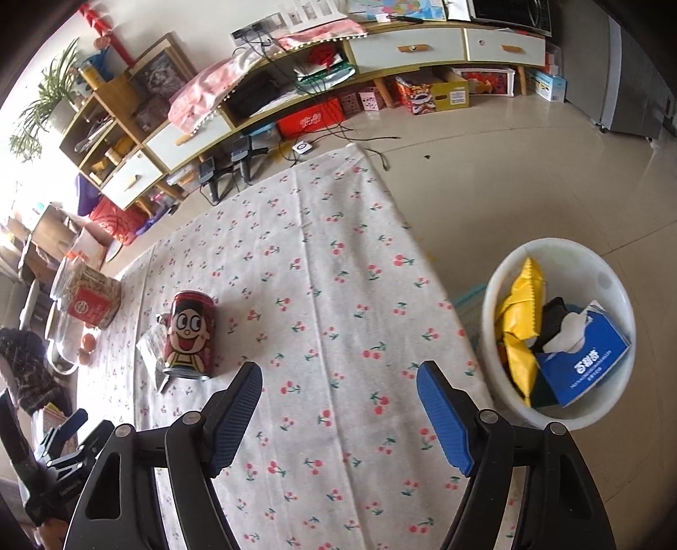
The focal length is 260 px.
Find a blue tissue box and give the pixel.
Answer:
(588, 360)

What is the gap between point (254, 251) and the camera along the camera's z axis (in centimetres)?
29.1

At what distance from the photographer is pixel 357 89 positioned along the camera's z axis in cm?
85.8

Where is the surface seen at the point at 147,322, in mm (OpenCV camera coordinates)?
(-293, 37, 316)

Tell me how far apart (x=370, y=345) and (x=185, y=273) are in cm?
28.3

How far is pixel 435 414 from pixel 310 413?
13.5 centimetres

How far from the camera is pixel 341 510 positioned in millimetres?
155

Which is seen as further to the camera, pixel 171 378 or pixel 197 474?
pixel 171 378

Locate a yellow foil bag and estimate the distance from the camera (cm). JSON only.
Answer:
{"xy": [521, 322], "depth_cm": 16.9}

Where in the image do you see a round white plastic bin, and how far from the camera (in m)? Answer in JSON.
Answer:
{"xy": [529, 250], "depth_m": 0.207}

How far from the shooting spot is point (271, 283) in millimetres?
266

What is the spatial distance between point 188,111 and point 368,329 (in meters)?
1.086

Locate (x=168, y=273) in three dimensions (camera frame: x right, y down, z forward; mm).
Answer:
(-269, -38, 343)

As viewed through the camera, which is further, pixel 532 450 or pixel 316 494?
pixel 316 494

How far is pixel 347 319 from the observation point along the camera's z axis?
223mm

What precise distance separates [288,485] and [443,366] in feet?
0.534

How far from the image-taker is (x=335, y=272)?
245 millimetres

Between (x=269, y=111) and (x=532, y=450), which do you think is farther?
(x=269, y=111)

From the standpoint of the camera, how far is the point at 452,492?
0.465 ft

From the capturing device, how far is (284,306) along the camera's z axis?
249 mm
